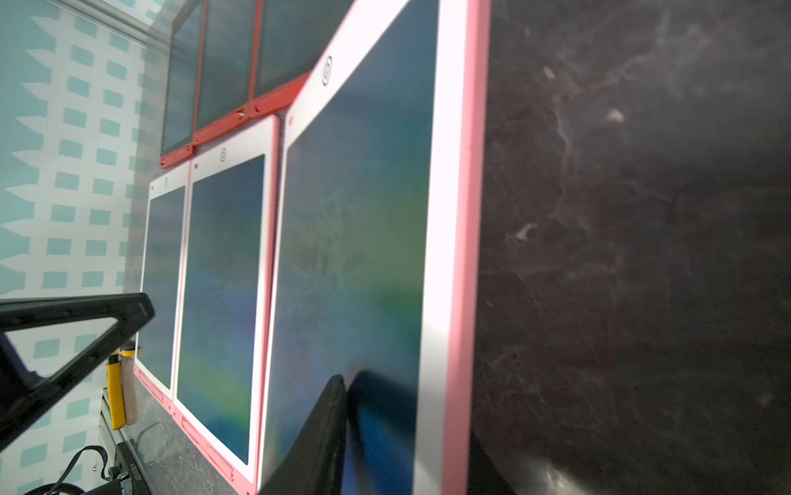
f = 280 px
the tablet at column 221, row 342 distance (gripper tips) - 0.22 m
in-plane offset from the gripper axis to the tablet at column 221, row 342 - 0.15 m left, 0.10 m down
